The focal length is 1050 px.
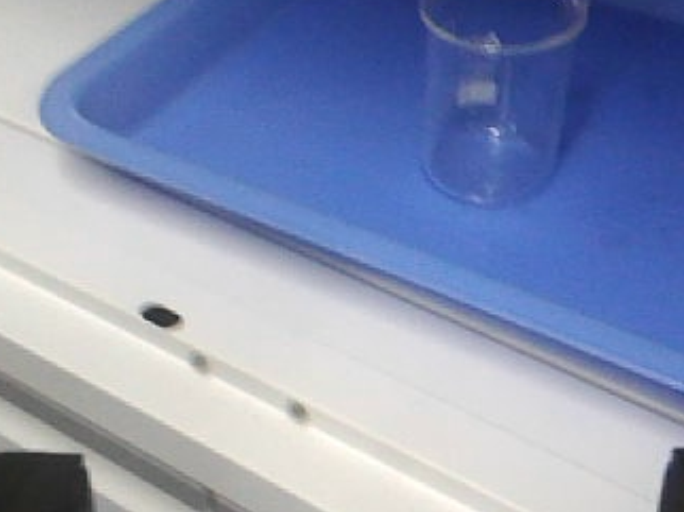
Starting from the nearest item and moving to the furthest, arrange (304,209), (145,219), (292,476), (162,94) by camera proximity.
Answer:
(292,476) → (304,209) → (145,219) → (162,94)

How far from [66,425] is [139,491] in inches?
1.43

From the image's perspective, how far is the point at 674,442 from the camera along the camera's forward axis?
0.333 meters

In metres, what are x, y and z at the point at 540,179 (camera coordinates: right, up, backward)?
(0.078, 0.030, -0.409)

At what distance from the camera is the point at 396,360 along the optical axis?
0.357 meters

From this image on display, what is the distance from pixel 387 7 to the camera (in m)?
0.512

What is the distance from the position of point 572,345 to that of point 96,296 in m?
0.167

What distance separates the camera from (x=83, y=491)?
0.375 ft

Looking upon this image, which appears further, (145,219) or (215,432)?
(145,219)

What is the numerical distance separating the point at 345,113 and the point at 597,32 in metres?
0.136

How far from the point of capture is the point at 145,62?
1.459ft

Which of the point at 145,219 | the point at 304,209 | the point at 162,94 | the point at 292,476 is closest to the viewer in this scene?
the point at 292,476

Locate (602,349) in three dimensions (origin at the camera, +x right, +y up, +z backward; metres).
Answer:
(0.080, -0.029, -0.320)

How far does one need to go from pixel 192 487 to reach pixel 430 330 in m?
0.098

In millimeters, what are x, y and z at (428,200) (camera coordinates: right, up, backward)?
(34, 22, -416)

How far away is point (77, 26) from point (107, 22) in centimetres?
1.3

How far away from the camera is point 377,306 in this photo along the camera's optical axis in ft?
1.227

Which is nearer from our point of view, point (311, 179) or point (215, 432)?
point (215, 432)

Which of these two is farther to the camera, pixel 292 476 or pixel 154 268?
pixel 154 268

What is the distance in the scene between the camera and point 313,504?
0.323 metres

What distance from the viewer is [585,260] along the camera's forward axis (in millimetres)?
392

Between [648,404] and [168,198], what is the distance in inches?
7.70

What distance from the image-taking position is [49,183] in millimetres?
410
